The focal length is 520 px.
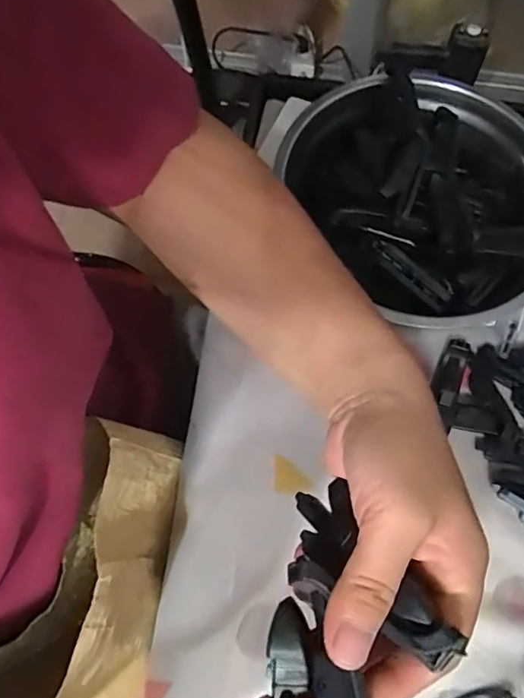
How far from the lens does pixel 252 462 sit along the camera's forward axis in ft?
1.194

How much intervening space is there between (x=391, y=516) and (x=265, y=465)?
0.188 m

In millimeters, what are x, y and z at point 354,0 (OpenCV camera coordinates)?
(225, -817, 1215)

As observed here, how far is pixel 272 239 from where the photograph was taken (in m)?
0.277

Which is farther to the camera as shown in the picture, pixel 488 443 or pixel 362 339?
pixel 488 443

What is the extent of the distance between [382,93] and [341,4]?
1.093 metres

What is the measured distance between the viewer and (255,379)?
1.225 feet

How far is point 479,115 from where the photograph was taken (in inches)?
15.06

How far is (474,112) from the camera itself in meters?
0.382

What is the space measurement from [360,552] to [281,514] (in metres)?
0.176

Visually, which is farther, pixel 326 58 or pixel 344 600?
pixel 326 58

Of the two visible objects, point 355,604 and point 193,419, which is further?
point 193,419

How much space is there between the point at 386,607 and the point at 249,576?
177 mm

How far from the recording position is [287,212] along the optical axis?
280 millimetres

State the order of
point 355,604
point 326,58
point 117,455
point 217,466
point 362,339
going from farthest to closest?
point 326,58
point 217,466
point 117,455
point 362,339
point 355,604

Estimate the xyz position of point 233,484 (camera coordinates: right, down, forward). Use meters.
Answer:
(-0.018, 0.095, 0.362)

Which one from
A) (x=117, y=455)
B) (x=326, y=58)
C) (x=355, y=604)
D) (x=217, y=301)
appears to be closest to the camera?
(x=355, y=604)

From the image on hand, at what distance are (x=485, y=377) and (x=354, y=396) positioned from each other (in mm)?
181

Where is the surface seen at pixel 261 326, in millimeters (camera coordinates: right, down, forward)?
(1, -11, 268)

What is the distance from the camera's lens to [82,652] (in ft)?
0.935

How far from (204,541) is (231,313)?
0.539ft

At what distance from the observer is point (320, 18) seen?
134.1cm

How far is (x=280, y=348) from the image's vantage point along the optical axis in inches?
10.32
